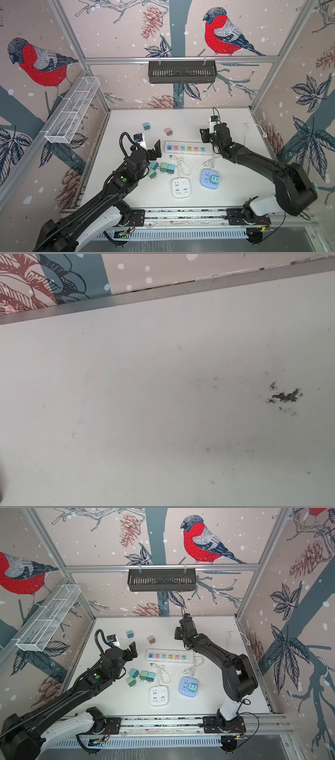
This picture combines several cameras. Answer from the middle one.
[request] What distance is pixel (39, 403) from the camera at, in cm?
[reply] Maybe 30.7 centimeters.
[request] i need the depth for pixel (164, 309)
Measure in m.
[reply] It's roughly 0.360 meters from the lens.
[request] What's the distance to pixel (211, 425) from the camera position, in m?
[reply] It's roughly 0.282 meters from the lens.
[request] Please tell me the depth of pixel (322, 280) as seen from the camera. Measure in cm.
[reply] I'd say 35.6 centimeters.
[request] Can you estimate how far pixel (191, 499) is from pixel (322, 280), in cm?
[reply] That's roughly 26.4 centimeters.
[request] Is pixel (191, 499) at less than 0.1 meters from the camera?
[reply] no
